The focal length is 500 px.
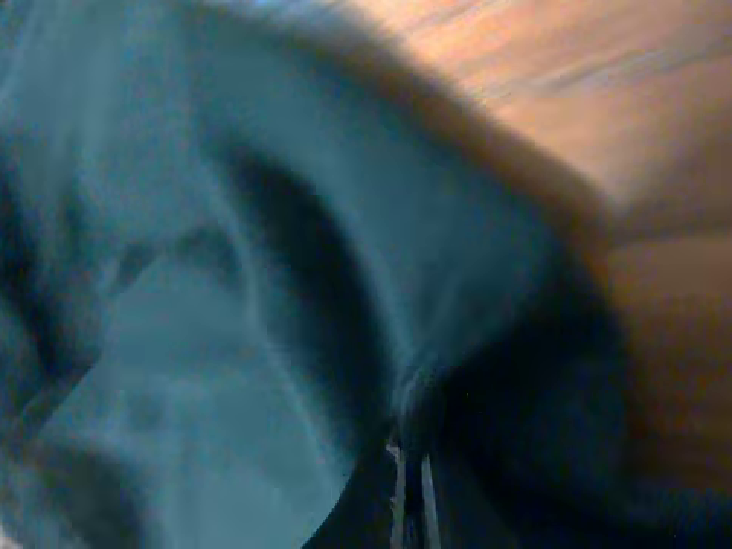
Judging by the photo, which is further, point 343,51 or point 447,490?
point 343,51

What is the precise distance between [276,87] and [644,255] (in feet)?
0.307

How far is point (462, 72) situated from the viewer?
3.65 inches

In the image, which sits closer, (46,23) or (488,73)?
(488,73)

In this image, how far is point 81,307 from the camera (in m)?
0.221

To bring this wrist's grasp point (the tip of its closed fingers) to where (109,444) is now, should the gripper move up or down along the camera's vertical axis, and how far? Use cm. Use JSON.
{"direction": "down", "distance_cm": 3.8}

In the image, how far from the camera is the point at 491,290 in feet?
0.312

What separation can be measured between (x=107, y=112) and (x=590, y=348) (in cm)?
17.8

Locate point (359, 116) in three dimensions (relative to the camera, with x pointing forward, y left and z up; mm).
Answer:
(110, 1, 35)

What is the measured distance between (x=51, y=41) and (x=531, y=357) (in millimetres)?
214

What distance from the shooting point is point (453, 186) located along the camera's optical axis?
0.098 m

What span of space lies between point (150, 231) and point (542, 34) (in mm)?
144

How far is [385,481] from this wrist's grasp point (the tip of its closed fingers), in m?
0.028

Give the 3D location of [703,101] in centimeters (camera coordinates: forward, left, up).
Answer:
(6.8, -4.9, 2.5)

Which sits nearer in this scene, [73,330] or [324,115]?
[324,115]

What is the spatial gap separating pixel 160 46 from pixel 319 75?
0.223 ft

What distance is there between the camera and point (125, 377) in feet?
0.662

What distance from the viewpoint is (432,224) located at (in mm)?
102

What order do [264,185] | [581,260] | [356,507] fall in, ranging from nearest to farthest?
[356,507] < [581,260] < [264,185]

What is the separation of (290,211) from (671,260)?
8.8cm

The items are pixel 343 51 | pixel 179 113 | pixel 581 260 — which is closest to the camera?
pixel 581 260

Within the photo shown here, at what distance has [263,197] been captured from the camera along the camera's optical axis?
0.134 metres

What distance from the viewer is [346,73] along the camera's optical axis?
111mm

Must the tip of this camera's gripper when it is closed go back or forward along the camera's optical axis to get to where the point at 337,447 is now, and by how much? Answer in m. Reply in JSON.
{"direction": "forward", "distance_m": 0.037}

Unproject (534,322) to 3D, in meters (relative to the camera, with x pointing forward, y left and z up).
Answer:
(0.091, -0.032, -0.009)

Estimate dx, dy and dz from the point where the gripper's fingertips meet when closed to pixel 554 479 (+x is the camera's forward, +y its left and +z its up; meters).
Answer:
(-0.001, -0.029, -0.006)

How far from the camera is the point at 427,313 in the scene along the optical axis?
10.5 centimetres
